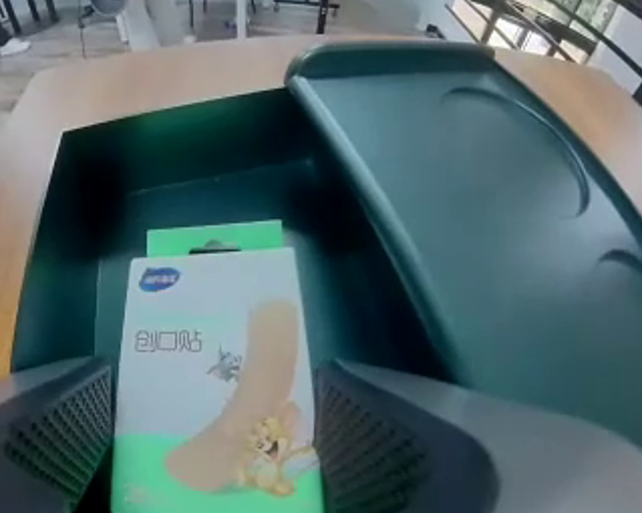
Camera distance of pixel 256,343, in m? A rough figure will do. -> 0.10 m
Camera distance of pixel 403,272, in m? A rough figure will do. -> 0.09 m
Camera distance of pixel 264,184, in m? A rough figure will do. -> 0.17 m
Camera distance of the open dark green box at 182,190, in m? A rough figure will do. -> 0.16 m
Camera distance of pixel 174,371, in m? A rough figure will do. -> 0.09 m
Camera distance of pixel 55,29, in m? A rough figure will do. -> 1.47 m
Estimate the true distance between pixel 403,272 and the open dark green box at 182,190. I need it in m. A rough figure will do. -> 0.13 m
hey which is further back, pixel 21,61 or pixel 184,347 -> pixel 21,61
